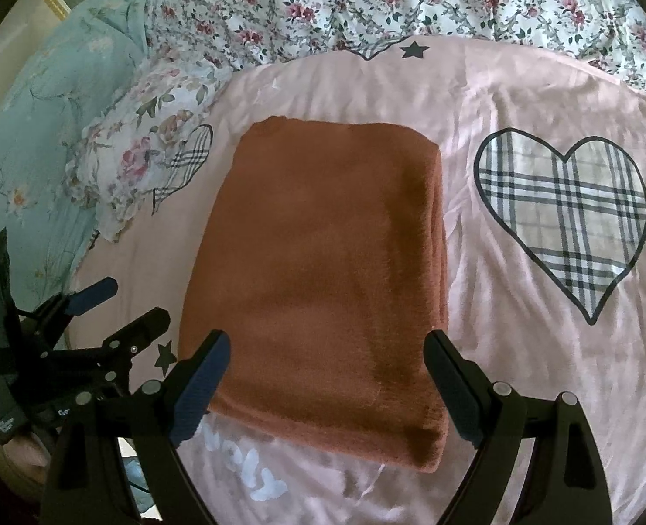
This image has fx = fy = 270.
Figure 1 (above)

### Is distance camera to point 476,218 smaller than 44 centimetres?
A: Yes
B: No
A

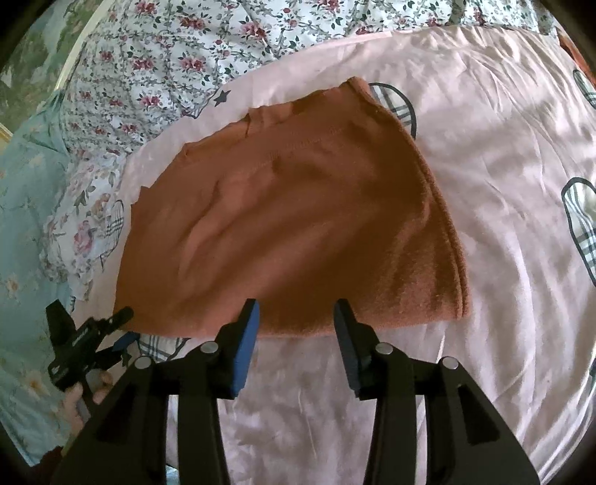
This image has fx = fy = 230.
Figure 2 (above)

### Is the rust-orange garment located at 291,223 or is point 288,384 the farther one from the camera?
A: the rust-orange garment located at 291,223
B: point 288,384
A

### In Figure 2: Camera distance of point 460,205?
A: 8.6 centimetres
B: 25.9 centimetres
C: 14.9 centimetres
C

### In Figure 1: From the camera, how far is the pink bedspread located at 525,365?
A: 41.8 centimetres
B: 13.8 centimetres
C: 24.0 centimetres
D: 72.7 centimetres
B

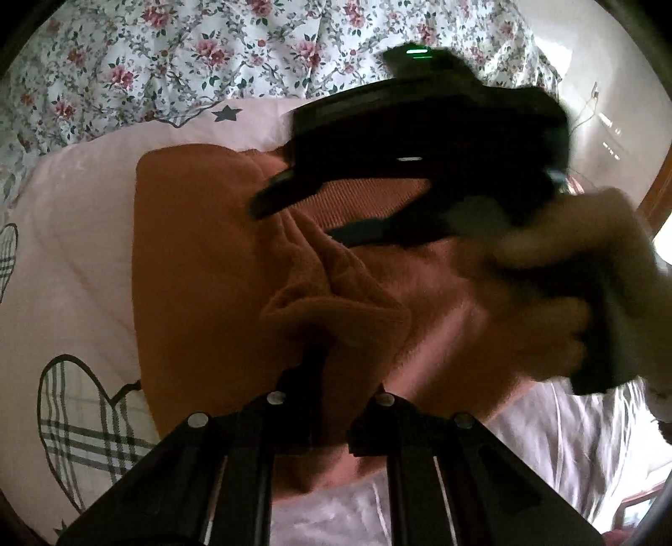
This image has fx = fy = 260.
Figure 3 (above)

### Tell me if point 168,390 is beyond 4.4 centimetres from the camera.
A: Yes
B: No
A

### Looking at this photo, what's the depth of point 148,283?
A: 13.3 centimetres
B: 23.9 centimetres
A

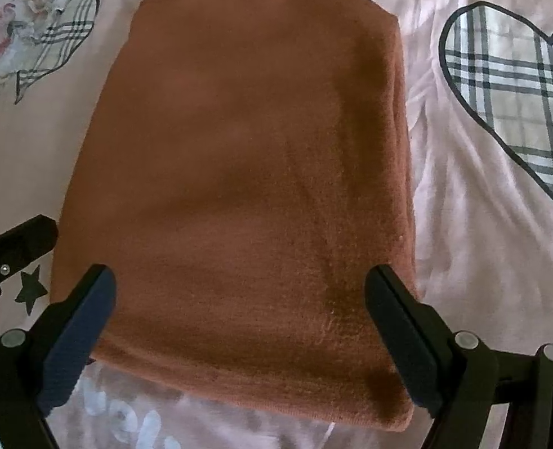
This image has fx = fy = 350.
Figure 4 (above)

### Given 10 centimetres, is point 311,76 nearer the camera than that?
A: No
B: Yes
A

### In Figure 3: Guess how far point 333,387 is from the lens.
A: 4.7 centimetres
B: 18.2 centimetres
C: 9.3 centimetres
C

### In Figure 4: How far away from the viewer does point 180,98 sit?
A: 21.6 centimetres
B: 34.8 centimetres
A

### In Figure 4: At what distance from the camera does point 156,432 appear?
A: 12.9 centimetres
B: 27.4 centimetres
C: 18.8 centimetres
C

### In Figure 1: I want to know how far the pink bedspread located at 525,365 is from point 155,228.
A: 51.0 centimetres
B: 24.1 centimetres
A

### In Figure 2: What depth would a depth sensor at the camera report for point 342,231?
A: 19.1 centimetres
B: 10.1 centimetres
A

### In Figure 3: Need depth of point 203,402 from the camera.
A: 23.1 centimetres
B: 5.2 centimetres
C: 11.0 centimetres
C

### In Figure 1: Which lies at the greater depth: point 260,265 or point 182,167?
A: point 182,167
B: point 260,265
A

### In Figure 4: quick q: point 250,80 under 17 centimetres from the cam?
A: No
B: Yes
A

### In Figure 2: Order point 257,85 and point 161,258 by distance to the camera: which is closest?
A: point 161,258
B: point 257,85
A

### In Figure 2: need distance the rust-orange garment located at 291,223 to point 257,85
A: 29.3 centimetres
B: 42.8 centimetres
A

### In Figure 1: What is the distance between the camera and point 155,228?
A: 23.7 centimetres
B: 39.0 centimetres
B

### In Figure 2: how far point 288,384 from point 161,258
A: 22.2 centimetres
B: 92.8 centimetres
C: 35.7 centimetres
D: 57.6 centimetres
A

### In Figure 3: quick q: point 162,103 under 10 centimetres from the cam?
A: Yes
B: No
B

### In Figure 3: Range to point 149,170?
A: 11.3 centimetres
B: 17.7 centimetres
B

